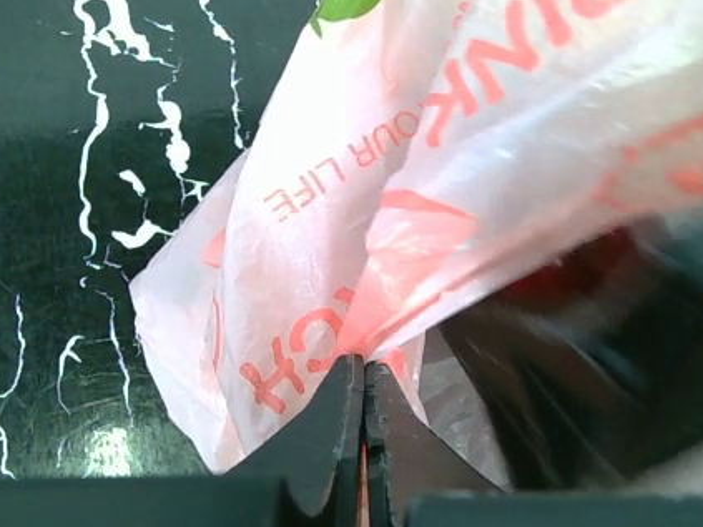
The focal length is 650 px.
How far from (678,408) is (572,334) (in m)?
0.03

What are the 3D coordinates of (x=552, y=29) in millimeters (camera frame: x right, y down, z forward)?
(50, -58, 162)

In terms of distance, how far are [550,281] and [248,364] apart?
0.08 metres

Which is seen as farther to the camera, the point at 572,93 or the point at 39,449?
the point at 39,449

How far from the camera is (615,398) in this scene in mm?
113

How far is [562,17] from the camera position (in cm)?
16.2

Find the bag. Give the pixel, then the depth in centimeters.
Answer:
[506, 110], 16.0 centimeters

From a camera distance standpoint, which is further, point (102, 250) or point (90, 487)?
point (102, 250)

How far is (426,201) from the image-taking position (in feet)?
0.52

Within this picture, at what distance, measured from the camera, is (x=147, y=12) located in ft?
0.84

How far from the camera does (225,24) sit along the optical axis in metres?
0.26

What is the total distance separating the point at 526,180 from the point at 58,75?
185mm

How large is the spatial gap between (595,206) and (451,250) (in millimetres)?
37

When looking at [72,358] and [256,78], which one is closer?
[72,358]

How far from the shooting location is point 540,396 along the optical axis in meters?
0.15

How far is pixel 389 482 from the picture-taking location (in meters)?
0.08

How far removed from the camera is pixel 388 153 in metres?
0.17

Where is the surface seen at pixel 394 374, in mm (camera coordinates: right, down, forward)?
(10, 26, 148)
